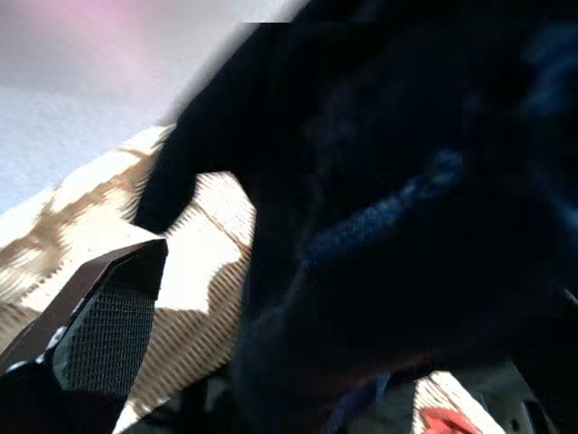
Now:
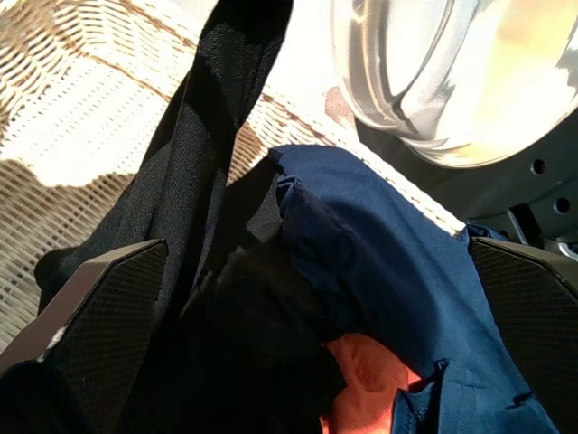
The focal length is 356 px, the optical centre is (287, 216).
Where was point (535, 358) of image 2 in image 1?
on the gripper
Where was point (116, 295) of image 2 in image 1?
on the gripper
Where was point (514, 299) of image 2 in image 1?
on the gripper
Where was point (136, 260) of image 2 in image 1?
on the gripper
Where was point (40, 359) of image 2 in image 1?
on the gripper
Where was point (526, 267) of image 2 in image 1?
on the gripper
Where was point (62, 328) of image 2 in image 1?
on the gripper
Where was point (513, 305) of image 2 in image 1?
on the gripper
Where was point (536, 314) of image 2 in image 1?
on the gripper
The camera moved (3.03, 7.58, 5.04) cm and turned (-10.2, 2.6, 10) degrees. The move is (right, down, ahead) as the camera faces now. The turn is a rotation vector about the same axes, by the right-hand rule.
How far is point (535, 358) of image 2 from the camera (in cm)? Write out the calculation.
Match in image 1: it moves with the camera, so can't triangulate
Depth by eye: about 7.8 cm
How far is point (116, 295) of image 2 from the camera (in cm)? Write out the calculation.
Match in image 1: it moves with the camera, so can't triangulate
Depth by eye: about 8.1 cm
